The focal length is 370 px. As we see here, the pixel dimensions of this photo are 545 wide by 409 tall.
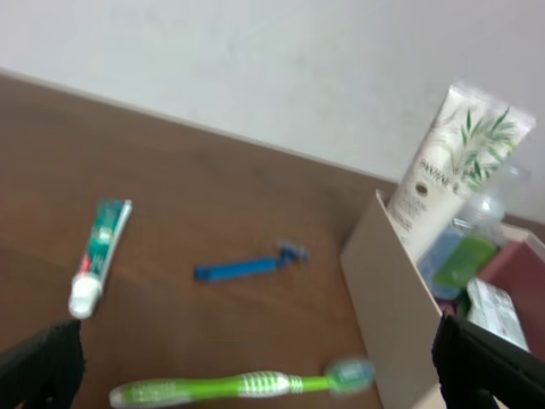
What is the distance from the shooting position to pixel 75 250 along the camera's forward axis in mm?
308

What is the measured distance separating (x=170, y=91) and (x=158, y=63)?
0.148ft

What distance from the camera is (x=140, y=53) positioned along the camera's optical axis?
21.04 inches

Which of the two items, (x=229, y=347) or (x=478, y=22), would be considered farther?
(x=478, y=22)

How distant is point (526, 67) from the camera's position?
566 mm

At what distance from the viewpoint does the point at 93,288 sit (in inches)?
10.30

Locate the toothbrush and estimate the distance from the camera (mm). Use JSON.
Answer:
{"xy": [239, 385], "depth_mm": 249}

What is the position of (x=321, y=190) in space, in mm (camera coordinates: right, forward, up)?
(72, 553, 21)

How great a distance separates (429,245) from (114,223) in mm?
288

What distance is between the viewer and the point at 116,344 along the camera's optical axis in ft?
0.828

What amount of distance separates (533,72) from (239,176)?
46.9 centimetres

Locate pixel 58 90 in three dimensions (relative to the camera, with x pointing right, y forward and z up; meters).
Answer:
(-0.331, 0.549, 0.176)

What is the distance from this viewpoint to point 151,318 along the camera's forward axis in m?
0.280

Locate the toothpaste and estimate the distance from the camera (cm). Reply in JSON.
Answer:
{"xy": [99, 256], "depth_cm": 28.6}

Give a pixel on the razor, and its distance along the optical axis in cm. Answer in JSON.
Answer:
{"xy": [243, 269], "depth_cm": 35.0}

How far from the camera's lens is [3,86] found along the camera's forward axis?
1.653 ft

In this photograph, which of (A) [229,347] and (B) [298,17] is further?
(B) [298,17]

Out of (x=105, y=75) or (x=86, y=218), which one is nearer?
(x=86, y=218)

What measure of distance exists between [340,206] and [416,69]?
23.9cm

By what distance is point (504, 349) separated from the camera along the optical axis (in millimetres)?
78
